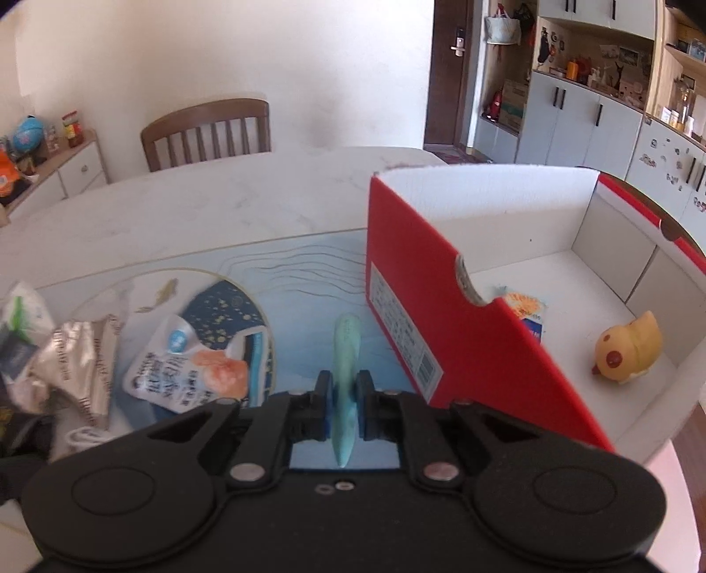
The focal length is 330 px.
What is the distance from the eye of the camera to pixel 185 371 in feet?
0.640

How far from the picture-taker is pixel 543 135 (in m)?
1.749

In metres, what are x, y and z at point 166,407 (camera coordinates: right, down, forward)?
(-0.120, 0.070, 0.188)

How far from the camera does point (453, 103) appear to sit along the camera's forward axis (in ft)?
8.216

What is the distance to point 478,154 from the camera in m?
2.578

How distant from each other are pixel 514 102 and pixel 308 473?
8.994 ft

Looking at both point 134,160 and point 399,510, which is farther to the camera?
point 134,160

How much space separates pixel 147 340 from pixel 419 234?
8.74 inches

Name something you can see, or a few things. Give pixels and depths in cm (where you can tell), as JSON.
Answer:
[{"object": "red box", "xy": [424, 318], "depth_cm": 17.4}, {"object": "white cable", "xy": [86, 437]}, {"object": "small orange-blue packet", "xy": [527, 309], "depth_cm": 23.6}, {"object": "yellow duck toy", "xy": [627, 348], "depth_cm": 17.5}]

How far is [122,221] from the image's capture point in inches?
14.76

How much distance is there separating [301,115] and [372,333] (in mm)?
1066

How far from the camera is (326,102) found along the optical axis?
1.018 m

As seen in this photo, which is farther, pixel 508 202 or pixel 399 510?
pixel 508 202

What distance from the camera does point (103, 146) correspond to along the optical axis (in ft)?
2.919

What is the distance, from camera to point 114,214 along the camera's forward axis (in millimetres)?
395

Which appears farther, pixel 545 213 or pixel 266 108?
pixel 266 108

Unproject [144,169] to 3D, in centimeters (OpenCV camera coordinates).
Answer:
(-77.5, -50.6, 101.1)

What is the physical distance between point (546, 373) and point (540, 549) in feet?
0.243
